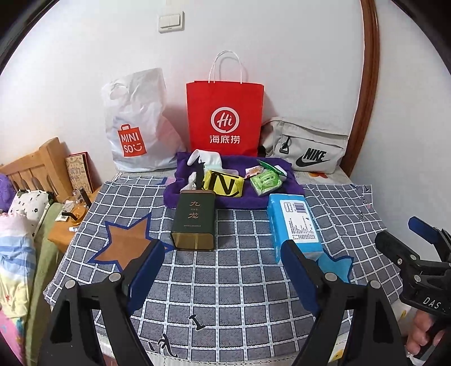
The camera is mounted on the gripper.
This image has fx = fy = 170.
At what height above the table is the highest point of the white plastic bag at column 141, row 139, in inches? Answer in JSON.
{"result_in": 12.1}
